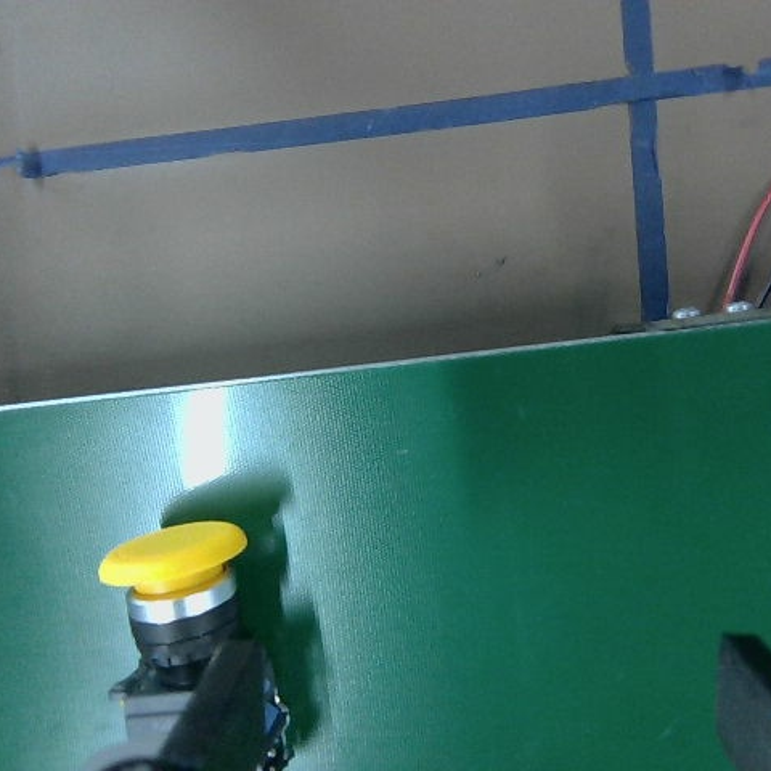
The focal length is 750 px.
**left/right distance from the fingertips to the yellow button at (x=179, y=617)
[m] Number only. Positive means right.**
-0.082

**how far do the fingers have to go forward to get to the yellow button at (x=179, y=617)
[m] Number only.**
0.048

